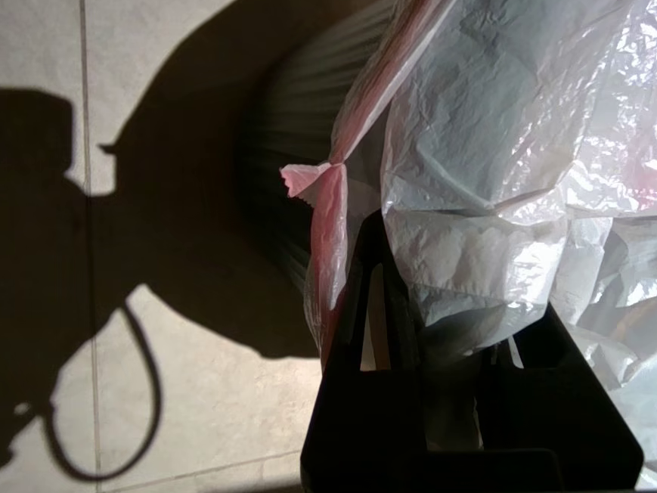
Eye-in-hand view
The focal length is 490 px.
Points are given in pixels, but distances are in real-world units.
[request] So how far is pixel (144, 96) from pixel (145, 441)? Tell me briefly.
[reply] roughly 253 mm
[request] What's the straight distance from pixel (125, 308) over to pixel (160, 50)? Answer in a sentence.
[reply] I'd say 182 mm.
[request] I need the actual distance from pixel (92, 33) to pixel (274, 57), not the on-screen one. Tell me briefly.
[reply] Just about 120 mm.
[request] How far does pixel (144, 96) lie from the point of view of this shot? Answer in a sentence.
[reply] I'd estimate 354 mm.
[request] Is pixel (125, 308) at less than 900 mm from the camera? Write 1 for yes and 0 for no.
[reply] 1
